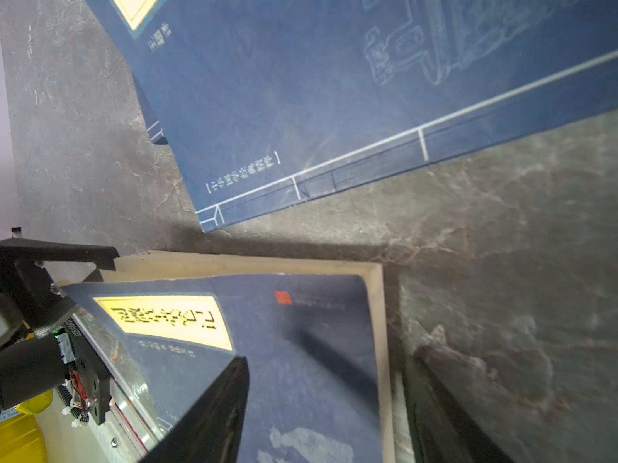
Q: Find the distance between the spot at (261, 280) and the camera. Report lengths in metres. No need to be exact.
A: 0.11 metres
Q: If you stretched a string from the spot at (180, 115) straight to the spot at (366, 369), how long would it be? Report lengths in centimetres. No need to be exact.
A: 13 centimetres
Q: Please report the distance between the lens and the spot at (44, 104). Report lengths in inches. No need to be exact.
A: 12 inches
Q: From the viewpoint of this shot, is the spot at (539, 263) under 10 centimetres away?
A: yep
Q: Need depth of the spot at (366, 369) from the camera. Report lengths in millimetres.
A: 92 millimetres
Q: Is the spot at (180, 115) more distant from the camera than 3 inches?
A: yep
